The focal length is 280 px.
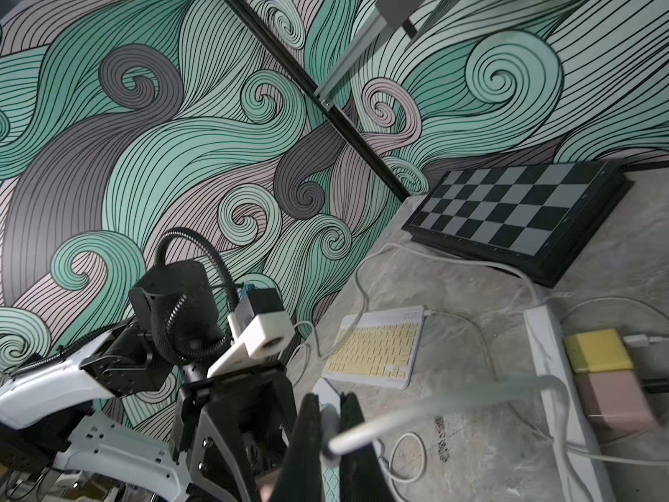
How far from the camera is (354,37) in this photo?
0.54 metres

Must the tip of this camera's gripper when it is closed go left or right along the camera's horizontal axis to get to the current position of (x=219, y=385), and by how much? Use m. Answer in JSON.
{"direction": "left", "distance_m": 0.101}

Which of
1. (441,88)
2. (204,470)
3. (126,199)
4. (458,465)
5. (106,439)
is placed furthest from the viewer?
(126,199)

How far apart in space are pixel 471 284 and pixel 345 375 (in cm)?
30.1

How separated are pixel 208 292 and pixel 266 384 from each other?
110 millimetres

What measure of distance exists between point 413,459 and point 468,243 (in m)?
0.32

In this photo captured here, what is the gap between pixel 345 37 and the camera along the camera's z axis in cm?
59.1

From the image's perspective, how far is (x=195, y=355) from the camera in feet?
0.95

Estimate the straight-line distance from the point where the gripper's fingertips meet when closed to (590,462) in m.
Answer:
0.27

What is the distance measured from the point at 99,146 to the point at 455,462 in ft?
2.88

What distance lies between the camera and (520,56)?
1.379 ft

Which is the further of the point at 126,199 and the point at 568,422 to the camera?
the point at 126,199

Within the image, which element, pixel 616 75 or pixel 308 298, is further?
pixel 308 298

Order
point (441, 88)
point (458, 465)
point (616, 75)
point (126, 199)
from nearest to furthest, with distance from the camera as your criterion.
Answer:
point (458, 465) < point (616, 75) < point (441, 88) < point (126, 199)

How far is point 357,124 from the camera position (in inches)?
31.90

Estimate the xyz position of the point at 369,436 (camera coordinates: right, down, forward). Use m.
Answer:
(0.009, 0.044, 0.073)

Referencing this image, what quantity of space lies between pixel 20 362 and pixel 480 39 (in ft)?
3.63

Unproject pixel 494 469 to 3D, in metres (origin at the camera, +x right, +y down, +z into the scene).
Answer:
(0.172, 0.221, 0.313)

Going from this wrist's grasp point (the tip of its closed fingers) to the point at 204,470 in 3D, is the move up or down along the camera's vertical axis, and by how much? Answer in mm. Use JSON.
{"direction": "down", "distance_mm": 116}

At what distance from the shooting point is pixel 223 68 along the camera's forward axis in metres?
0.71

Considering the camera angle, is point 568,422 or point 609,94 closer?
point 568,422

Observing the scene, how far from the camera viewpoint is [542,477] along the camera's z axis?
0.925 ft

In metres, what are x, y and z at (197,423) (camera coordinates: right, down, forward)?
(-0.117, 0.136, 0.237)

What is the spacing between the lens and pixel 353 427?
0.253ft

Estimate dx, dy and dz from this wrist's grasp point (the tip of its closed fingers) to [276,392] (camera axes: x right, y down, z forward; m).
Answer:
(-0.054, 0.076, 0.173)

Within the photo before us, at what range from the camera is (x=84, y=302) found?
66.0 centimetres

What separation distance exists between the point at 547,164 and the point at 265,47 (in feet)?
2.32
